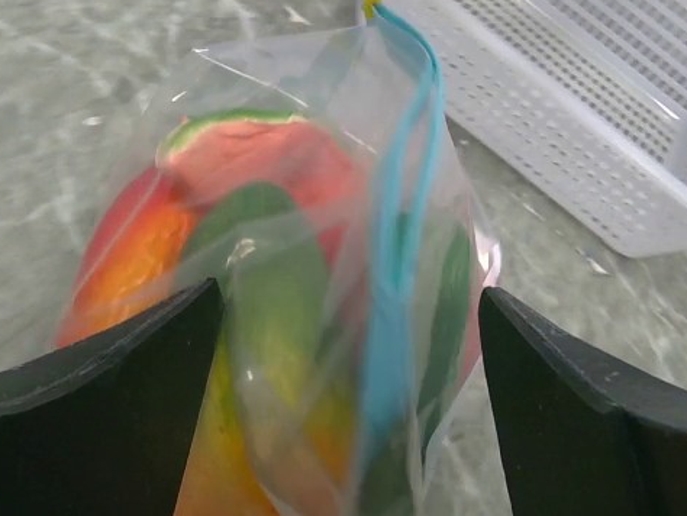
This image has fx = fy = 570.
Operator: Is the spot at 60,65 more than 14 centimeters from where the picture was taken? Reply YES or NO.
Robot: YES
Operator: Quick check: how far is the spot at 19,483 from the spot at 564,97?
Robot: 32.3 centimeters
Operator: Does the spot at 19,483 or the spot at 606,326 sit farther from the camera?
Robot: the spot at 606,326
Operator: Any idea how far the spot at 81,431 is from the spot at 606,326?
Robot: 38.2 centimeters
